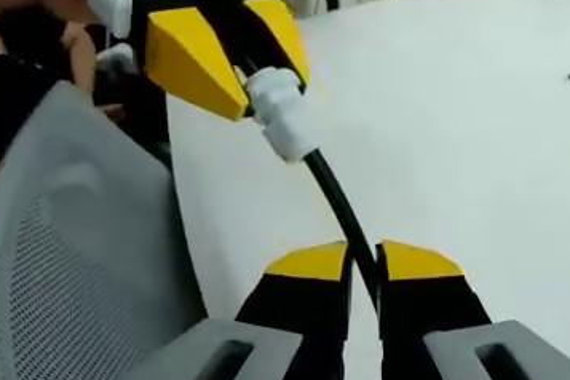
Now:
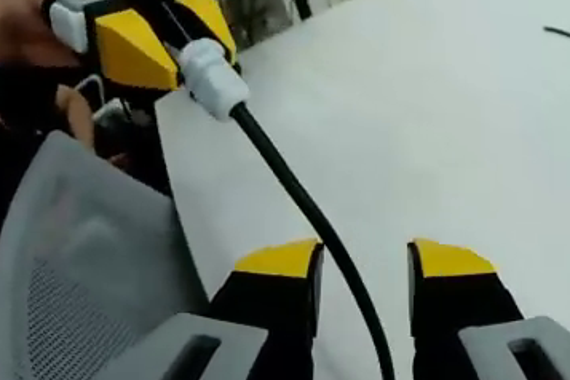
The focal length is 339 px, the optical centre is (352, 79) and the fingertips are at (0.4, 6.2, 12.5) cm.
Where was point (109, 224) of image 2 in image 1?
[104, 188]
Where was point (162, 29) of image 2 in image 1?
[230, 43]
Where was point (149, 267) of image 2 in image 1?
[139, 241]
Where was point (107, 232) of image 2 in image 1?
[102, 196]
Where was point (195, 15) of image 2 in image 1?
[269, 30]
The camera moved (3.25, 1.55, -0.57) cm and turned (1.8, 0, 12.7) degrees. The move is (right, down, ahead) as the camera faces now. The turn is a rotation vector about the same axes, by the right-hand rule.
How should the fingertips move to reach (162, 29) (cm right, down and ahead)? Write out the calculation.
Match in image 1: (230, 43)
Lens distortion: too large to triangulate
Estimated depth ≈ 13.9 cm
Right of the camera ≈ -8.9 cm
Down from the camera ≈ -2.4 cm
Offset = (right, down, depth) − fingertips = (-8.9, -2.4, 13.9) − (0.4, 6.2, 12.5) = (-9.3, -8.6, 1.4) cm
Is that point where the fingertips would close? no
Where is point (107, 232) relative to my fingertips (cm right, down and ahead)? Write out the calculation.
Match in image 1: (102, 196)
Lens distortion: significant, but it mostly cancels in the depth
Without the rotation = (102, 196) rotated by (-1.8, 0, -12.7) degrees = (132, 261)
Shift in y = 261 − 232 = 29 px
Pixels from centre = 261 − 79 = 182 px
Depth = (focal length × move down − pixels from centre × move ahead) ÷ shift = (339 × 1.55 − 182 × (-0.57)) ÷ 29 = (525.45 − (-103.74)) ÷ 29 = 629.19 ÷ 29 = 21.7 cm
Right of the camera ≈ -21.5 cm
Down from the camera ≈ 13.4 cm
Offset = (right, down, depth) − fingertips = (-21.5, 13.4, 21.7) − (0.4, 6.2, 12.5) = (-21.9, 7.2, 9.2) cm
Is that point where the fingertips would close? no
